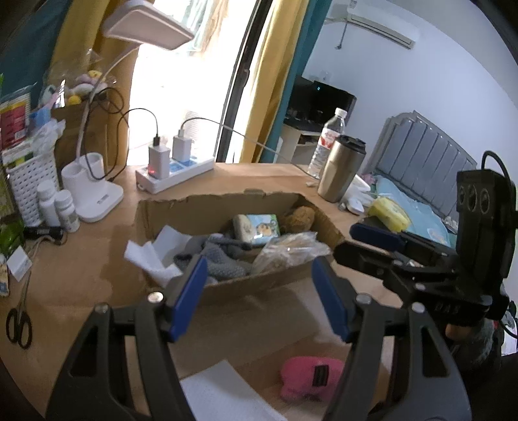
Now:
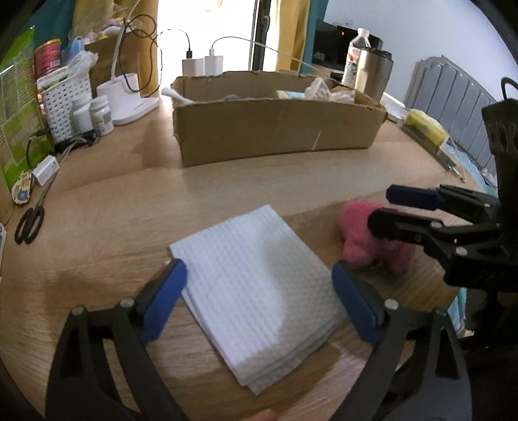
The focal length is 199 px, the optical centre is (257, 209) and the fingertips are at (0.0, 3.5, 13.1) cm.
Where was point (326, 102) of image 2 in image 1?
[283, 269]
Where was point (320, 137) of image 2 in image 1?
[275, 282]
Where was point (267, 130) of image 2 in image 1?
[225, 293]
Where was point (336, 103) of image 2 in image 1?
[293, 267]
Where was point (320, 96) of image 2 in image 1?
[277, 263]
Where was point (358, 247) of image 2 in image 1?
[291, 393]
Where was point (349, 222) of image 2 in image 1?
[287, 376]
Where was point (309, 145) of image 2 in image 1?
[264, 288]
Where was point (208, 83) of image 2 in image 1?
[171, 208]
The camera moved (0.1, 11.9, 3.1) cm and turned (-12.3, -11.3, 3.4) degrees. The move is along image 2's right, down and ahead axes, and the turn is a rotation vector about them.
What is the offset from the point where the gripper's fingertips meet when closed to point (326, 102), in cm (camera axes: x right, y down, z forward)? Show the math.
Same point in image 1: (283, 269)
Lens distortion: too large to triangulate
Depth by eye ≈ 16.3 cm
Right of the camera ≈ 6.7 cm
Down from the camera ≈ -10.3 cm
From the fingertips = (right, down, depth) - fingertips = (6.7, -10.3, 16.3) - (0.0, 3.5, 13.1) = (6.7, -13.8, 3.2) cm
Between the fingers? no
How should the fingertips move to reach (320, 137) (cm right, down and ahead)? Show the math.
Same point in image 1: (275, 282)
Lens distortion: too large to triangulate
Depth by eye ≈ 20.6 cm
Right of the camera ≈ 7.0 cm
Down from the camera ≈ -8.1 cm
From the fingertips = (right, down, depth) - fingertips = (7.0, -8.1, 20.6) - (0.0, 3.5, 13.1) = (7.0, -11.6, 7.5) cm
Between the fingers? no
